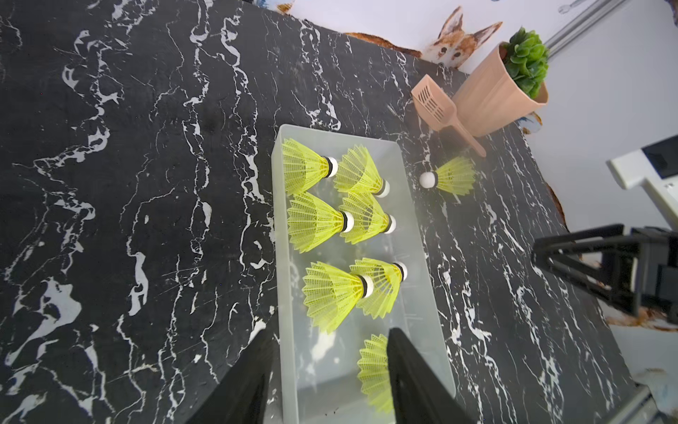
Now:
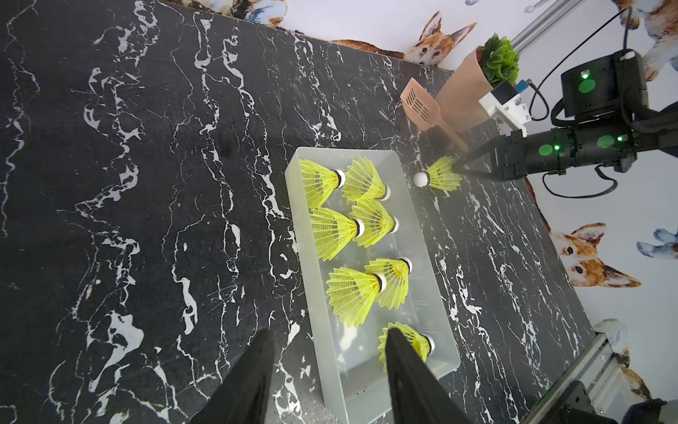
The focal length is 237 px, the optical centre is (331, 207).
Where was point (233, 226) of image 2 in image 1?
[205, 204]
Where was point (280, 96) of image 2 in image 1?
[278, 79]
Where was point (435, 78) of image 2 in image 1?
[453, 80]
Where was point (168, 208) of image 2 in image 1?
[135, 177]
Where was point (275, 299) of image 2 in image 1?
[241, 290]
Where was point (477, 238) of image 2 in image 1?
[490, 253]
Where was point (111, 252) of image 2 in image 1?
[62, 215]
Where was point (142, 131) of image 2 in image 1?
[121, 96]
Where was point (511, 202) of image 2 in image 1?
[534, 219]
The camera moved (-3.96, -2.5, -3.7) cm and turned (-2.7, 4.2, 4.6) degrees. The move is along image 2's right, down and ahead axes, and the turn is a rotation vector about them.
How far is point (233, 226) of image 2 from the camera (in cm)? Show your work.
In image 1: (205, 204)
Lens distortion: small
With the camera's turn undone = (205, 204) rotated by (2.7, -4.2, -4.6) degrees = (181, 204)
Shift in x = 181 - 233 = -52 px
Pixels from centre = 181 - 331 = -150 px
Depth = (focal length * move right - pixels from centre * move ahead) / shift = (237 * (-3.96) - (-150) * (-3.7)) / (-52) = (-938.52 - 555) / (-52) = -1493.52 / (-52) = 28.7 cm
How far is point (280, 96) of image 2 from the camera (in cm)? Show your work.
In image 1: (278, 79)
Lens distortion: small, but non-square pixels can throw off triangulation
Estimated depth ~ 38.0 cm
